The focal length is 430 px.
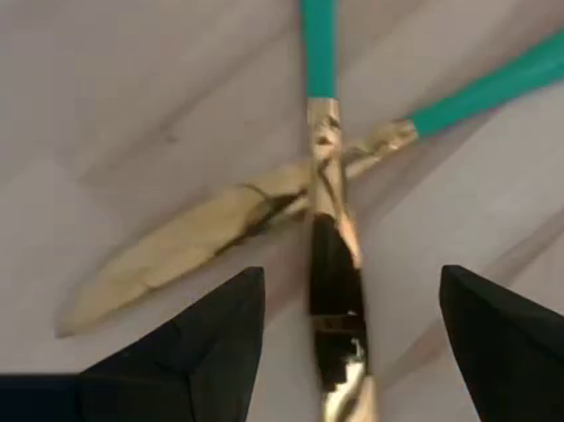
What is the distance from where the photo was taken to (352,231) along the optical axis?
0.470 feet

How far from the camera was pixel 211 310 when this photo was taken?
79 mm

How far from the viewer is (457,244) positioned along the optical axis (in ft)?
0.479

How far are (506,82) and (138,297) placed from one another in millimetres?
148

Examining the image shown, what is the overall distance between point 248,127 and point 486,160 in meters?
0.085

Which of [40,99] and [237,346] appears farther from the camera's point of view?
[40,99]

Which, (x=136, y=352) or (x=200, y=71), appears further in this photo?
(x=200, y=71)

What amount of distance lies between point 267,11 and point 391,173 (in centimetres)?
7.3

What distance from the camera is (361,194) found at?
0.483 feet

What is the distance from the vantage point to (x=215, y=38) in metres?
0.152

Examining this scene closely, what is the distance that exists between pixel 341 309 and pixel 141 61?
0.108 meters

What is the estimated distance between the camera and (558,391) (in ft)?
0.192

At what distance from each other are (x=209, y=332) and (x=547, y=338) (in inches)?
2.17

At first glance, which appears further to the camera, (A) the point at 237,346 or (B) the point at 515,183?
(B) the point at 515,183

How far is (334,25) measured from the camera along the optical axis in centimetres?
15.2

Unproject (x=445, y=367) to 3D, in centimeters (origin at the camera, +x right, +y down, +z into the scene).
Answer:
(5.6, 5.3, 14.2)

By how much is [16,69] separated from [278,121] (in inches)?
3.54

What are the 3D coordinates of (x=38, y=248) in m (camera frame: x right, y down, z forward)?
(-0.079, 0.012, 0.145)

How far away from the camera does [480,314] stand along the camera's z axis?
0.080m

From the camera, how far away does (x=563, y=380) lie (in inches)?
2.28

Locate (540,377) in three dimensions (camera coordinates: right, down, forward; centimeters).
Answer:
(3.9, 2.5, 6.2)
